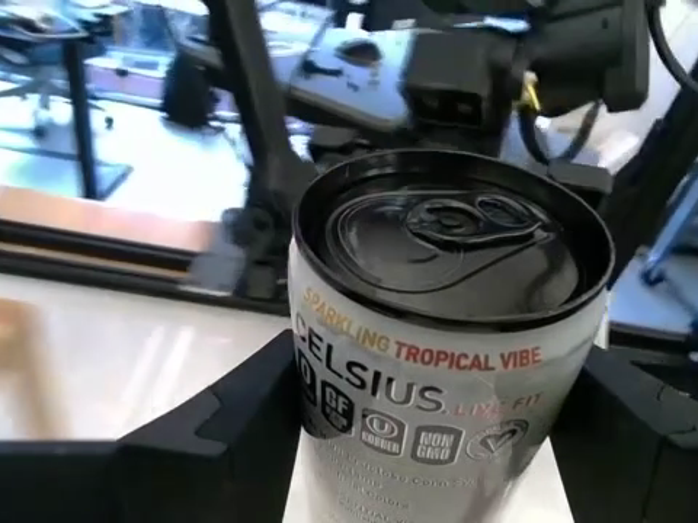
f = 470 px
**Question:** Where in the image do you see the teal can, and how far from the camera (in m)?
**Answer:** not found

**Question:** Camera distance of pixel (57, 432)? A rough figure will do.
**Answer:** roughly 0.37m

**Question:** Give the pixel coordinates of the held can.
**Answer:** (448, 334)

